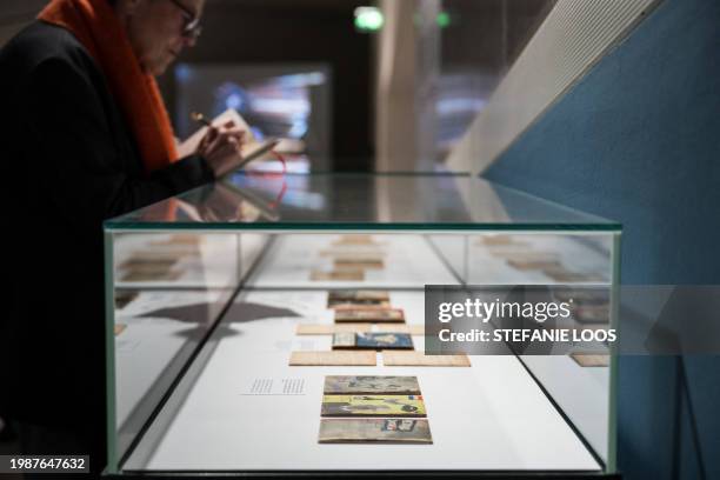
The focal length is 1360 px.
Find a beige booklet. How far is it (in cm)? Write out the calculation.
Position in the image: (247, 145)
Edges: (181, 142), (278, 141)
Size in pixels = sqrt((278 - 181)^2 + (142 - 141)^2) = 97 px
Real size: about 17.8 cm
Depth = focal length * real size / size in pixels = 1360 * 17.8 / 97 = 249.6 cm
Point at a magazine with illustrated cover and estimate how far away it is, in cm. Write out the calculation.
Position in the image: (374, 431)
Edges: (320, 431), (430, 432)
Size in pixels = sqrt((430 - 320)^2 + (432 - 431)^2) = 110 px
Real size: about 13.9 cm
Depth = focal length * real size / size in pixels = 1360 * 13.9 / 110 = 171.9 cm
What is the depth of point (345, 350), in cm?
210.0
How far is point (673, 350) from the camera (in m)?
1.718
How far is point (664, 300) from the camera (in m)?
1.726
